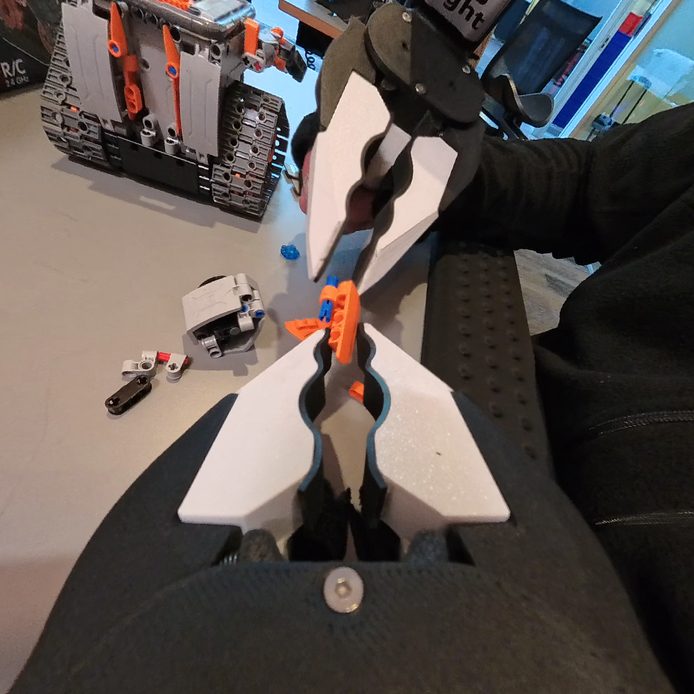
the depth at the spot at (456,388)? Tell me briefly. -> 22.1 centimetres from the camera.
What's the length of the vector from the spot at (9,403) to the spot at (512,216)? Tell me briefly. -> Best guess: 40.9 centimetres.
In the actual world, the spot at (456,388) is how far from the spot at (76,494)? Tell me briefly. -> Close to 21.3 centimetres.
Check the photo: how much farther is the spot at (641,39) than the spot at (76,494)? Answer in a sentence. -> That's about 289.2 centimetres.
depth of the spot at (149,510)
Tell me briefly. -> 6.2 centimetres from the camera.
Does the gap between the lens and the spot at (9,403) exceed 7 centimetres? Answer yes or no. -> Yes.
